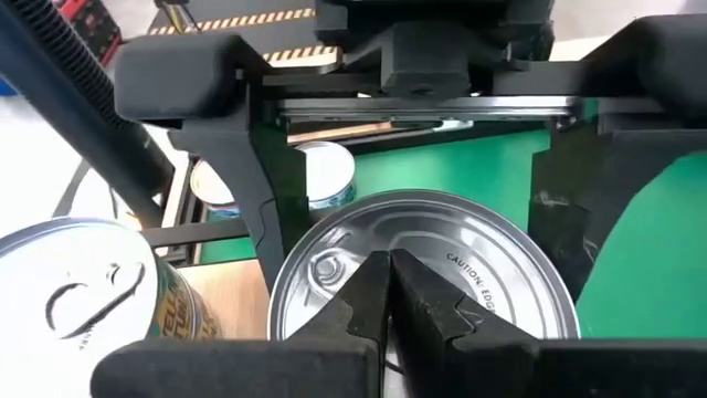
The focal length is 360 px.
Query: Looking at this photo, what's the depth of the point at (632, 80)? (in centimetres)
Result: Roughly 10.0cm.
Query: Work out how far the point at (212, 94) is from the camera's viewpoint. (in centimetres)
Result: The depth is 9.8cm.
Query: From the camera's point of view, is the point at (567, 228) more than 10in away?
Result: nope
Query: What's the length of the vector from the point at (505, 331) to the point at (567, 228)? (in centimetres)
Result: Around 6.5cm.
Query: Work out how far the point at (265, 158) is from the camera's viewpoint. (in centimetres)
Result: It's roughly 11.2cm from the lens.
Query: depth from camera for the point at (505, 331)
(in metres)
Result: 0.060m.
